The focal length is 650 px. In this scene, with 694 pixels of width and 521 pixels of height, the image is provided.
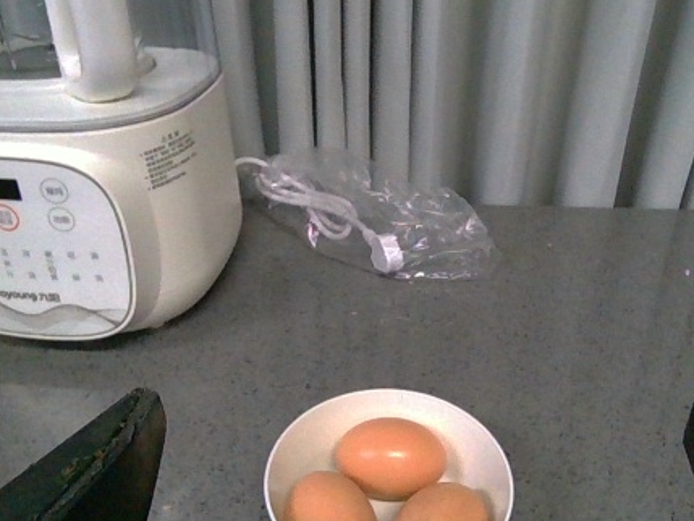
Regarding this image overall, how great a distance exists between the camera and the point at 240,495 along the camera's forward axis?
1.166 feet

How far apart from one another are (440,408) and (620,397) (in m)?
0.147

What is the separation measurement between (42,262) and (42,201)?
0.146 ft

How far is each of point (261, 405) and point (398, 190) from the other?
0.256 meters

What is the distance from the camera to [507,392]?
424 millimetres

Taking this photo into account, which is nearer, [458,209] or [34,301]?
[34,301]

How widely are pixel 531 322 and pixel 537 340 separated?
22mm

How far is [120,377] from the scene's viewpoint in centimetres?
44.0

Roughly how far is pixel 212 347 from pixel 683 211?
495mm

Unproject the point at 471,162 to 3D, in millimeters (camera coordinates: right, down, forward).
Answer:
(133, -104, 686)

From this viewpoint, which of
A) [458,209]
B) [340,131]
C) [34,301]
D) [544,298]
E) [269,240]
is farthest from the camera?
[340,131]

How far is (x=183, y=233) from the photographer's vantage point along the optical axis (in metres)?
0.441

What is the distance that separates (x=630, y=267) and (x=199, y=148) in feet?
1.247

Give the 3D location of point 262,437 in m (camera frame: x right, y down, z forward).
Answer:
(-0.051, 0.108, 0.393)

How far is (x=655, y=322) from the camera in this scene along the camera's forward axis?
49.0cm

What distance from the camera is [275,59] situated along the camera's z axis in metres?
0.620

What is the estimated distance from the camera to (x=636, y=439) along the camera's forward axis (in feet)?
1.264

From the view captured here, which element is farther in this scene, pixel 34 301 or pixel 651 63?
pixel 651 63

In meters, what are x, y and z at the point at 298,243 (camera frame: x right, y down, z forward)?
(-0.045, -0.016, 0.603)

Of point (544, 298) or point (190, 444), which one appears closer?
point (190, 444)

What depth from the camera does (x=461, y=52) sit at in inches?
24.26

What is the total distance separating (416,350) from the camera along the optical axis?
46.3cm

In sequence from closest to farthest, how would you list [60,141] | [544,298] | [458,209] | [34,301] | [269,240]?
[60,141] < [34,301] < [544,298] < [458,209] < [269,240]
